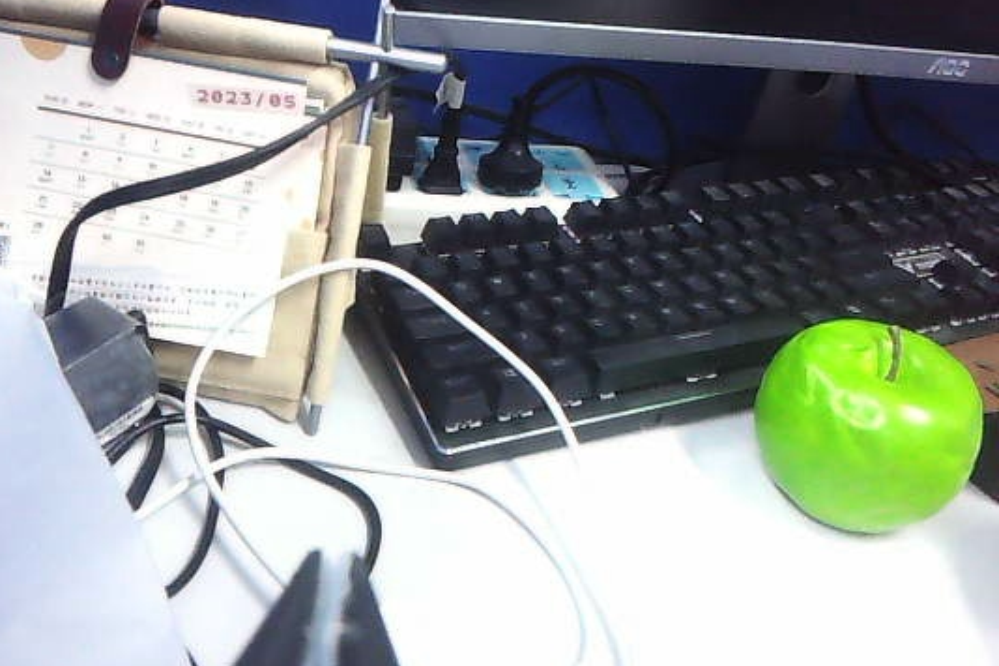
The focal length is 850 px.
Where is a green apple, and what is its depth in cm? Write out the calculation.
Pixel: (868, 427)
Edge pixels: (868, 320), (868, 534)
Size in the image = 534 − 320 = 214 px
True size ≈ 8.2 cm
Distance = focal length × true size / size in the image = 850 × 8.2 / 214 = 32.6 cm
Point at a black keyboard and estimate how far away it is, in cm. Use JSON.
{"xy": [680, 290], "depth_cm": 41.2}
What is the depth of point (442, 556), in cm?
30.9
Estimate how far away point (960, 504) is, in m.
0.364
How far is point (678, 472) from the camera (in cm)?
35.9
